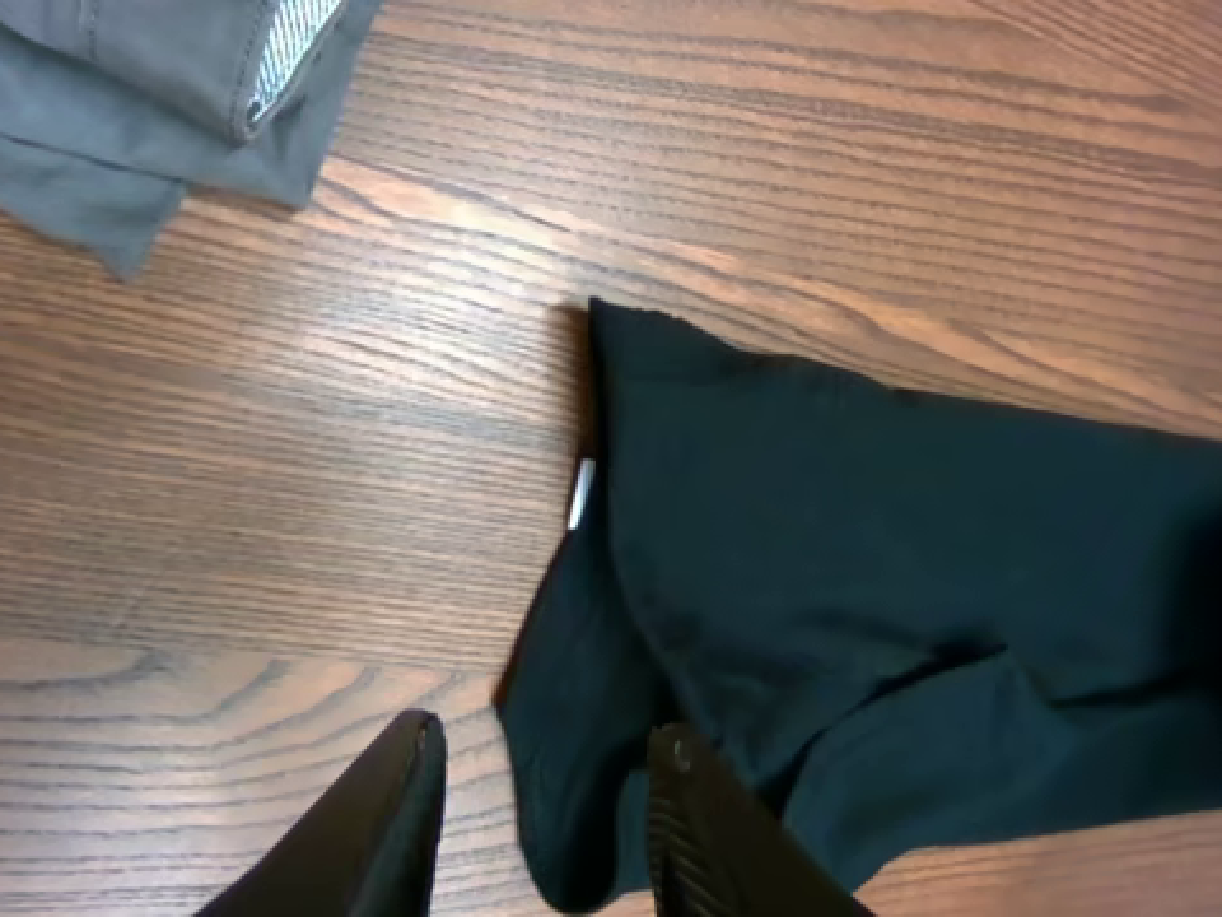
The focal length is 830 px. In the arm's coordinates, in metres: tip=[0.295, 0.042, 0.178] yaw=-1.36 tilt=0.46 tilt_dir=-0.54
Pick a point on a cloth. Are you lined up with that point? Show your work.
Cloth: pixel (986, 612)
Where the gripper would land: (366, 493)
Error right in the picture ≈ 0.261 m
Error up in the picture ≈ -0.063 m
Picture right, in the arm's axes = (cos(yaw), sin(yaw)) = (cos(-1.36), sin(-1.36)) = (0.209, -0.978)
Picture up, in the arm's axes = (-sin(yaw), cos(yaw)) = (0.978, 0.209)
Move = error right × picture right + error up × picture up = 0.261 × (0.209, -0.978) + (-0.063) × (0.978, 0.209) = (-0.007, -0.268) m
New position = tip + move = (0.295, 0.042) + (-0.007, -0.268) = (0.288, -0.226) m
Length of the move = √((-0.007)² + (-0.268)²) = 0.268 m
Lined up (within 0.02 m)? 0.268 ≥ 0.02, so no
